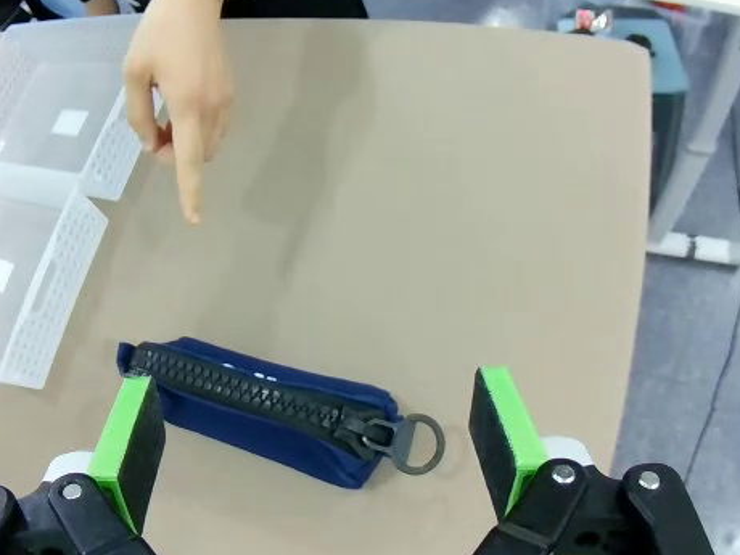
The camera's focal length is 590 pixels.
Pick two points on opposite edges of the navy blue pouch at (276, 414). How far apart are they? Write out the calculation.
Real size ≈ 7.4 cm
Opposite edges: (265, 457), (289, 368)
Apparent size = √((289 − 265)² + (457 − 368)²) = 92 px
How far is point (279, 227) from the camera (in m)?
0.535
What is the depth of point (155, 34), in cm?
38.7
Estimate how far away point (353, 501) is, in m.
0.411
